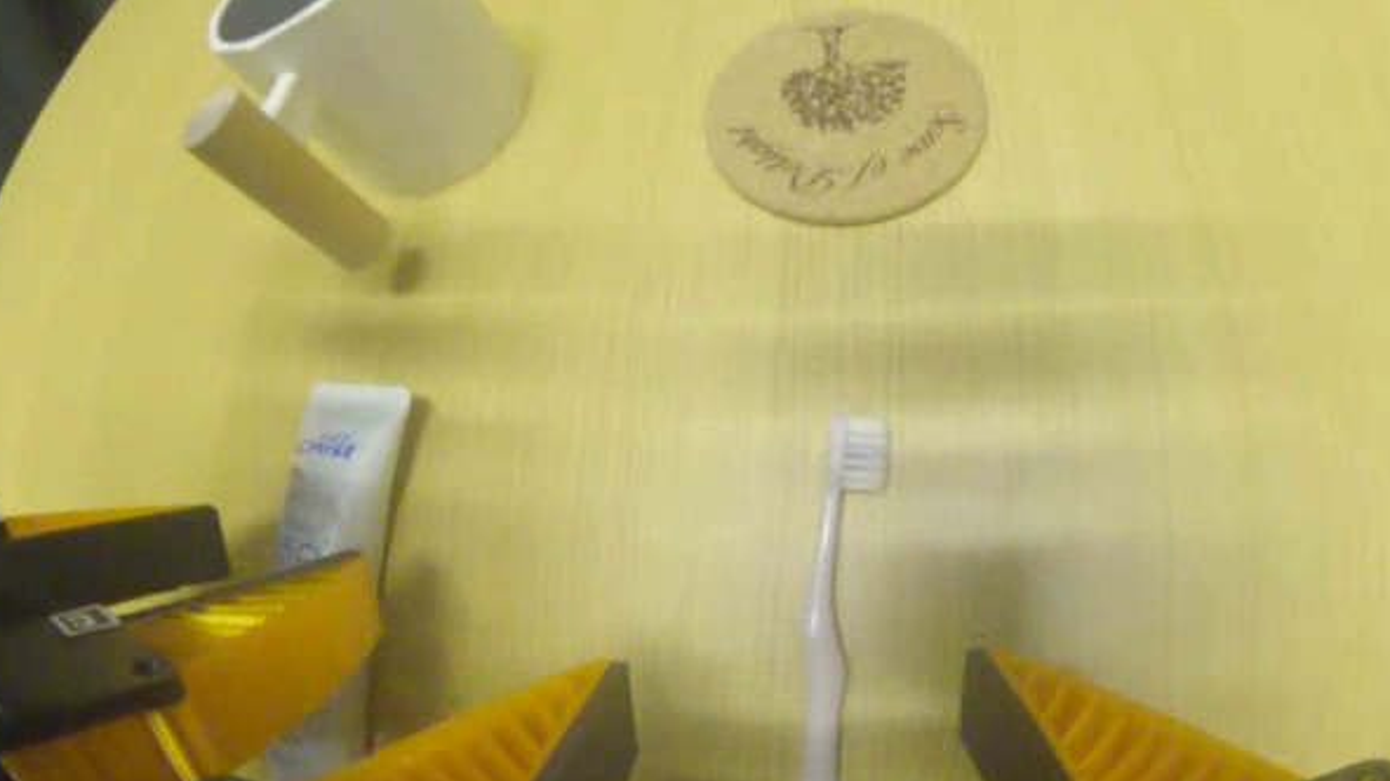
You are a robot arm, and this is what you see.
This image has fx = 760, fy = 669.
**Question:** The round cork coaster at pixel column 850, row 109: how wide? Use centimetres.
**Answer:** 9.8cm.

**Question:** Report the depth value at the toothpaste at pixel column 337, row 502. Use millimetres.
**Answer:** 204mm.

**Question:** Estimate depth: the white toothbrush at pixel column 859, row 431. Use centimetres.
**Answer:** 20.9cm.

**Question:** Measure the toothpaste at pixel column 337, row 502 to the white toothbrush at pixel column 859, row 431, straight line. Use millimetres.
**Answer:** 166mm.

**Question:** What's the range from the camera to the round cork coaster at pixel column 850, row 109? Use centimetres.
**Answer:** 24.8cm.

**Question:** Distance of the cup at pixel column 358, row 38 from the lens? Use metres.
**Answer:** 0.187m.

